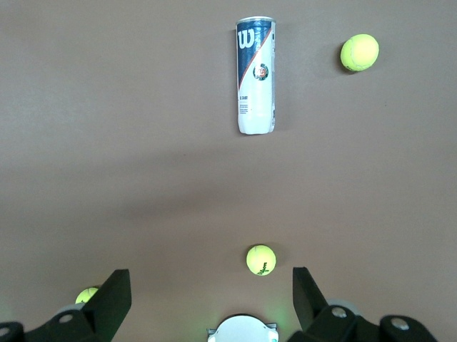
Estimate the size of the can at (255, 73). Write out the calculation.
Actual size ≈ 20.9 cm
Edges: (255, 16), (255, 133)
Size in the image = 133 − 16 = 117 px
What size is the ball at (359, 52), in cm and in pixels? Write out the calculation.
Actual size ≈ 6.4 cm
Edges: (359, 34), (359, 70)
Size in the image = 70 − 34 = 36 px
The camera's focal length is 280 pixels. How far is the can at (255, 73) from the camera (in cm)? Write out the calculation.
Depth = focal length × actual size ÷ size in the image = 280 × 20.9 ÷ 117 = 50.0 cm
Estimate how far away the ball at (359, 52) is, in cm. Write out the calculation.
Depth = focal length × actual size ÷ size in the image = 280 × 6.4 ÷ 36 = 49.8 cm
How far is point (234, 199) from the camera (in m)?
0.647
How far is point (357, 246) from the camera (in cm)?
66.6
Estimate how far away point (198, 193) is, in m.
0.646
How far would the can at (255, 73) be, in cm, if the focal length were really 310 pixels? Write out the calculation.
Depth = focal length × actual size ÷ size in the image = 310 × 20.9 ÷ 117 = 55.4 cm
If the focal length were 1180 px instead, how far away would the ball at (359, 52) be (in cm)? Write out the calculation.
Depth = focal length × actual size ÷ size in the image = 1180 × 6.4 ÷ 36 = 209.8 cm
